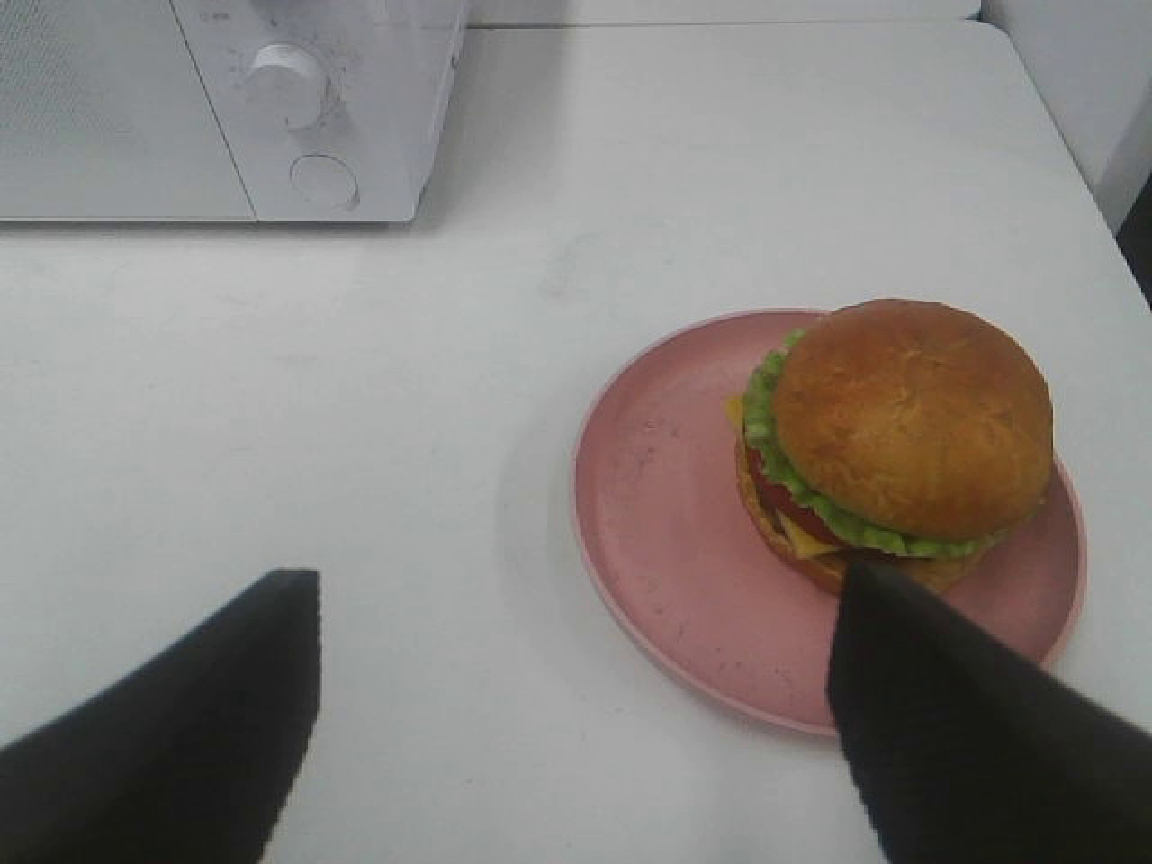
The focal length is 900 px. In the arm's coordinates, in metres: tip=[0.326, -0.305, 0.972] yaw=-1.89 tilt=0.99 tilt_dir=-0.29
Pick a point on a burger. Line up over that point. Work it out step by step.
Burger: at (900, 440)
Going straight down, the gripper lands: below the image
Offset right in the image ≈ 0.110 m
Offset up in the image ≈ 0.123 m
Image right, in the arm's axes = (cos(yaw), sin(yaw)) = (cos(-1.89), sin(-1.89)) = (-0.314, -0.949)
Image up, in the arm's axes = (-sin(yaw), cos(yaw)) = (0.949, -0.314)
Move = offset right × image right + offset up × image up = 0.110 × (-0.314, -0.949) + 0.123 × (0.949, -0.314) = (0.082, -0.143) m
Target = tip + move = (0.326, -0.305) + (0.082, -0.143) = (0.408, -0.448) m
Distance to move = √(0.082² + (-0.143)²) = 0.165 m
Lined up before moving (within 0.02 m)? 0.165 ≥ 0.02, so no
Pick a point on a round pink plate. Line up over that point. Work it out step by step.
Round pink plate: at (666, 522)
Going straight down, the gripper lands: below the image
Offset right in the image ≈ 0.038 m
Offset up in the image ≈ 0.143 m
Image right, in the arm's axes = (cos(yaw), sin(yaw)) = (cos(-1.89), sin(-1.89)) = (-0.314, -0.949)
Image up, in the arm's axes = (-sin(yaw), cos(yaw)) = (0.949, -0.314)
Move = offset right × image right + offset up × image up = 0.038 × (-0.314, -0.949) + 0.143 × (0.949, -0.314) = (0.124, -0.081) m
Target = tip + move = (0.326, -0.305) + (0.124, -0.081) = (0.450, -0.386) m
Distance to move = √(0.124² + (-0.081)²) = 0.148 m
Lined up before moving (within 0.02 m)? 0.148 ≥ 0.02, so no
